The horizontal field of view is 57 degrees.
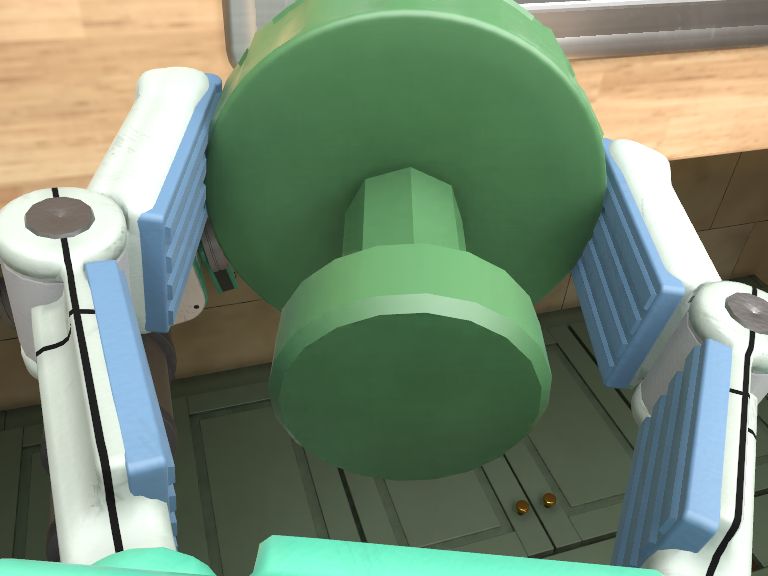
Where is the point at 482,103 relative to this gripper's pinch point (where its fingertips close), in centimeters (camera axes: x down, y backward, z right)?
(-1.0, 1.8, 1.1)

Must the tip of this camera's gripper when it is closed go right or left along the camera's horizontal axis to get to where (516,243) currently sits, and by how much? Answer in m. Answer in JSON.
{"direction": "right", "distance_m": 0.020}

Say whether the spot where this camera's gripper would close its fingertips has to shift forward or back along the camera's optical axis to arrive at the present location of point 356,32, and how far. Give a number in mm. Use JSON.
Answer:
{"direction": "back", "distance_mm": 25}

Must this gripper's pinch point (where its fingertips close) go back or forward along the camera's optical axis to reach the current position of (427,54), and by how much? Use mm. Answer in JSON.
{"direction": "back", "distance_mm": 23}

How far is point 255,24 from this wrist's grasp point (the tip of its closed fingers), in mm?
317

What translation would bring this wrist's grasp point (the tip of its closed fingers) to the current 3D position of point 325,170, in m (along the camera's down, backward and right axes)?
(-0.001, 0.010, -0.013)

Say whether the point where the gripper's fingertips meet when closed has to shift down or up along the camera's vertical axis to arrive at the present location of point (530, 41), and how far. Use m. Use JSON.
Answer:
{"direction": "up", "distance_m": 0.019}

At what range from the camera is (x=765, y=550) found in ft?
4.81

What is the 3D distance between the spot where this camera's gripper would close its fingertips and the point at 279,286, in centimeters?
3.0

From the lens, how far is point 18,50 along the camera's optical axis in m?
0.38

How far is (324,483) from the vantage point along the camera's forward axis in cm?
153.2

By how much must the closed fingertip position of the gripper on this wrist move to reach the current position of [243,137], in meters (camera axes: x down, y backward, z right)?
(-0.006, 0.014, -0.026)

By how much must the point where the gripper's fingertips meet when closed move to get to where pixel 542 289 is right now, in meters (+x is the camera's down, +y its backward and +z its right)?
(0.018, -0.007, 0.026)

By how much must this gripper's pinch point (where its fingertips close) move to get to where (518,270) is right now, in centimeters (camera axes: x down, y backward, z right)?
(1.5, -0.4, 2.1)

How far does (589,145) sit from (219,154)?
59 mm

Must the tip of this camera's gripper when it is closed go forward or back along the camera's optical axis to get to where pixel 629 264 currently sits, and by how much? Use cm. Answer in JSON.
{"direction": "back", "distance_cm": 1.8}

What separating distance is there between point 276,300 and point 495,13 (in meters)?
0.06

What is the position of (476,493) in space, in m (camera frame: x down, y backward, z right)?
(0.445, -1.537, 0.200)

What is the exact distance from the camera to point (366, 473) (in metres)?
0.10

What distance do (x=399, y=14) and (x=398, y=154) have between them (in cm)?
2.2
